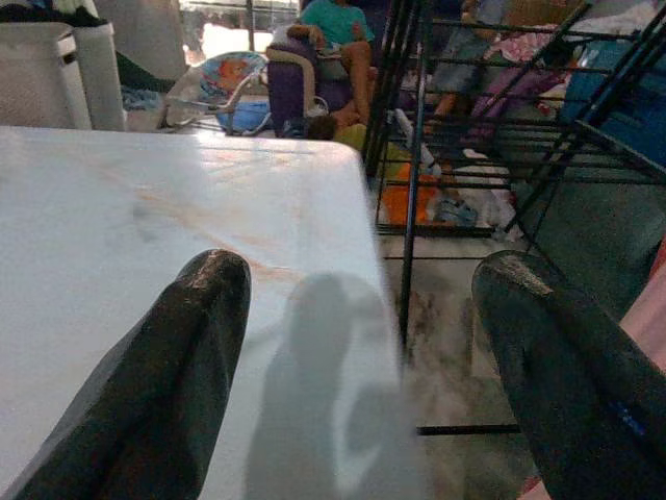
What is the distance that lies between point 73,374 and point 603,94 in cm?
140.3

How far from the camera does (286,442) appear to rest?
0.117 metres

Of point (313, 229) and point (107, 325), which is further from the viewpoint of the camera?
point (313, 229)

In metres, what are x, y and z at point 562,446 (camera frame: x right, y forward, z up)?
(0.037, 0.069, -0.032)

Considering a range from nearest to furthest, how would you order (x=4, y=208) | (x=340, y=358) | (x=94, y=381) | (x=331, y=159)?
(x=94, y=381) → (x=340, y=358) → (x=4, y=208) → (x=331, y=159)

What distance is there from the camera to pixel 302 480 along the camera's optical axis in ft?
0.360

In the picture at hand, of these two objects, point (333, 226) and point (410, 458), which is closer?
point (410, 458)

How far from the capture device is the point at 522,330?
8.1 centimetres

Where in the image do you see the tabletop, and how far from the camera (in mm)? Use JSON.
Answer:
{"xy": [157, 199], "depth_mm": 219}

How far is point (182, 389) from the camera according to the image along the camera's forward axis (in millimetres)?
62

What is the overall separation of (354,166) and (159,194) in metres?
0.125

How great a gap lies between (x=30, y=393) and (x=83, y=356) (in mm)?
16

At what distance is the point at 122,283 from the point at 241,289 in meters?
0.092

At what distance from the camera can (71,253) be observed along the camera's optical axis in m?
0.176

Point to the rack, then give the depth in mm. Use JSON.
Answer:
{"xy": [416, 156], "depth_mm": 778}

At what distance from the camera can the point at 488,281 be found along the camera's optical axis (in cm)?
9.5

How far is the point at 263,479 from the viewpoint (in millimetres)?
109

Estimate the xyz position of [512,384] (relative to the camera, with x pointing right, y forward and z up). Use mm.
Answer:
(36, 87, -28)

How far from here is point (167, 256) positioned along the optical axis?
0.587 feet
